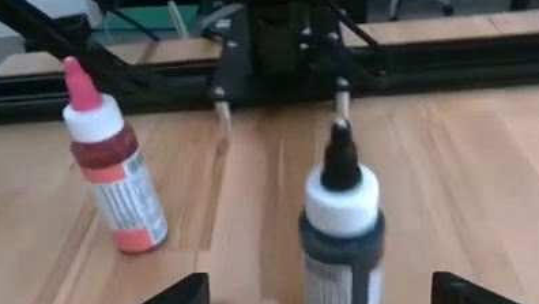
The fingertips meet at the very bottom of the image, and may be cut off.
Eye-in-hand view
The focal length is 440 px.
Query: How much farther forward along the tool axis is the dark bottle than the fingertips? Answer in cm.
Result: 5.4
Query: Lateral offset, tool tip to the dark bottle? Answer in cm.
Result: right: 1.1
